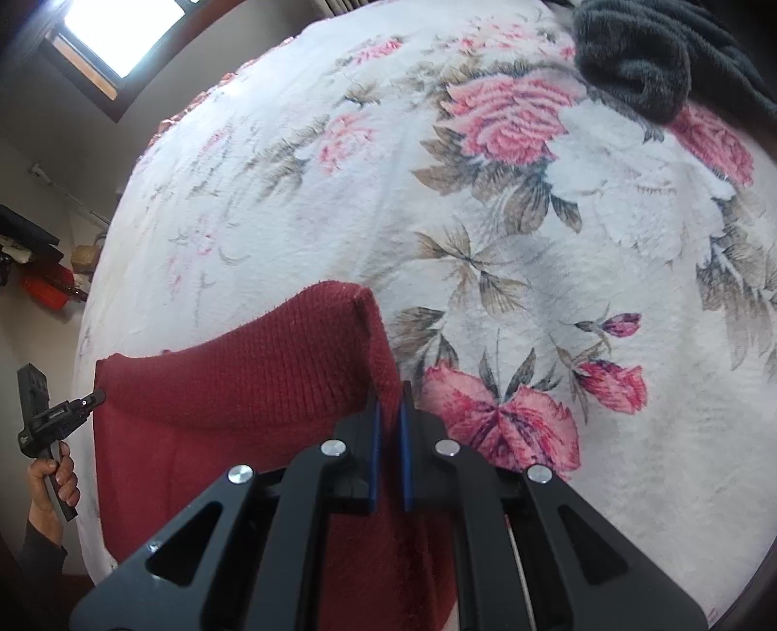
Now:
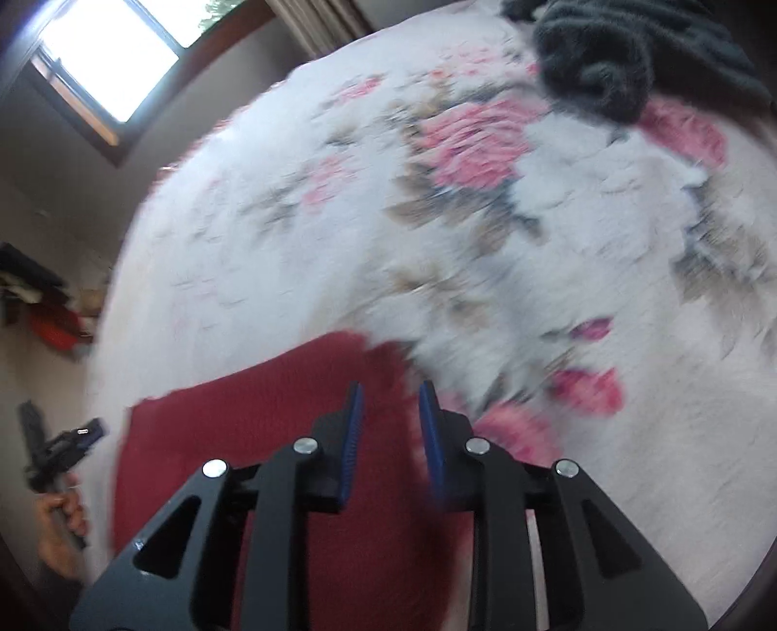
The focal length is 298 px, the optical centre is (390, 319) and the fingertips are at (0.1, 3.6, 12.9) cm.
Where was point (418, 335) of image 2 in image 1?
[446, 306]
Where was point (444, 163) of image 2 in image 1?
[475, 132]
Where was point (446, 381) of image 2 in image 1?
[474, 358]
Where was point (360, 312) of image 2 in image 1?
[383, 275]
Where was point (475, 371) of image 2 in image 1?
[504, 351]
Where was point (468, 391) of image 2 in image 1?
[497, 371]
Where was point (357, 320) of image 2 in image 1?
[379, 283]
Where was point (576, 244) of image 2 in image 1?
[612, 235]
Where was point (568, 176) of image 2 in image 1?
[604, 166]
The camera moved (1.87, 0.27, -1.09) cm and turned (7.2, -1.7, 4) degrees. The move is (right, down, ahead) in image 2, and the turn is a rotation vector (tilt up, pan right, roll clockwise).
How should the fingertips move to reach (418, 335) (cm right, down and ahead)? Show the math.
Same point in image 1: (446, 306)
Lens distortion: small
Corrected for the turn = (446, 306) rotated by (-7.2, 1.7, -4) degrees = (456, 339)
Disparity in x = 456 - 418 = 38 px
Pixels from centre = 456 - 390 = 66 px
Depth = (focal length * move right - pixels from centre * move ahead) / disparity = (298 * 1.87 - 66 * (-1.09)) / 38 = (557.26 - (-71.94)) / 38 = 629.2 / 38 = 16.6 cm
Right of the camera = (x - centre x) * depth / focal length = (418 - 390) * 16.6 / 298 = 1.6 cm
Down from the camera = (y - centre y) * depth / focal length = (335 - 319) * 16.6 / 298 = 0.9 cm
Offset = (right, down, depth) - fingertips = (1.6, 0.9, 16.6) - (0.1, 3.6, 12.9) = (1.5, -2.7, 3.7) cm
Between the fingers? no
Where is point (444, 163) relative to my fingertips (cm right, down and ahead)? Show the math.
Same point in image 1: (475, 132)
Lens distortion: too large to triangulate
Depth by eye: about 21.2 cm
Right of the camera: about 4.4 cm
Down from the camera: about -12.5 cm
Offset = (right, down, depth) - fingertips = (4.4, -12.5, 21.2) - (0.1, 3.6, 12.9) = (4.3, -16.1, 8.3) cm
Between the fingers? no
